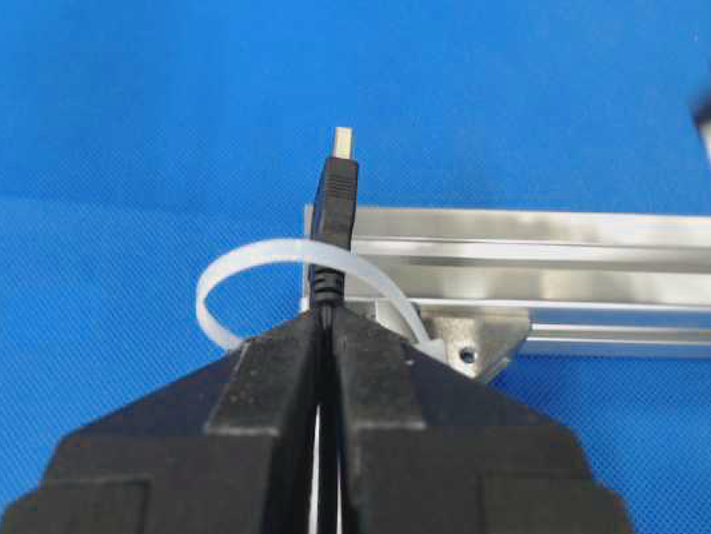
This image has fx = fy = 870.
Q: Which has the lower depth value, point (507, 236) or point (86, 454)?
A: point (86, 454)
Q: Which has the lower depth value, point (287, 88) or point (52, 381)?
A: point (52, 381)
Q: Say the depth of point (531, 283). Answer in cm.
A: 21.9 cm
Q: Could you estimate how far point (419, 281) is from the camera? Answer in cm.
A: 21.8 cm
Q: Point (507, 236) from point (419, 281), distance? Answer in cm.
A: 2.7 cm
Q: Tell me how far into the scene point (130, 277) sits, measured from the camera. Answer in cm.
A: 24.9 cm
